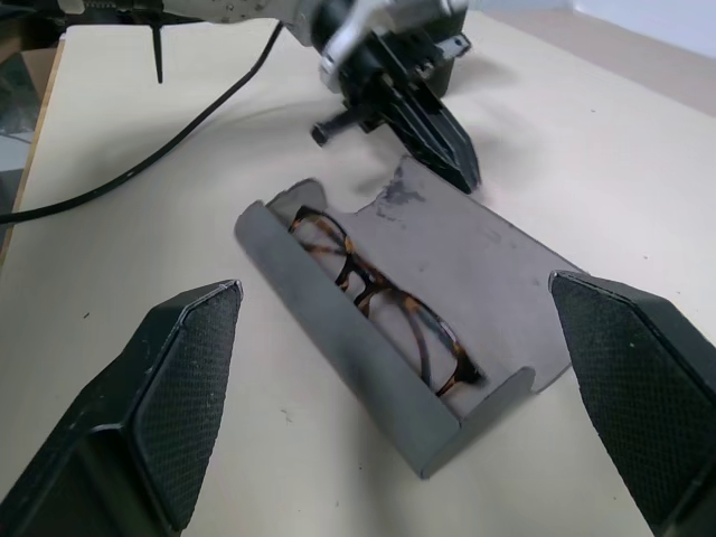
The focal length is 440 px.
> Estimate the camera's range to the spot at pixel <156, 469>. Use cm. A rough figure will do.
About 6 cm
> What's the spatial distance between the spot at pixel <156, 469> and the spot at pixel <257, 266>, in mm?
About 180 mm
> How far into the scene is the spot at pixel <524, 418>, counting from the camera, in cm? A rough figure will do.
About 17 cm
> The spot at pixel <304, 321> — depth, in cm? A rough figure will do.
About 20 cm
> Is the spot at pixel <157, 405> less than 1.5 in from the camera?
No
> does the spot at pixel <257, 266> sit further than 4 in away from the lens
Yes
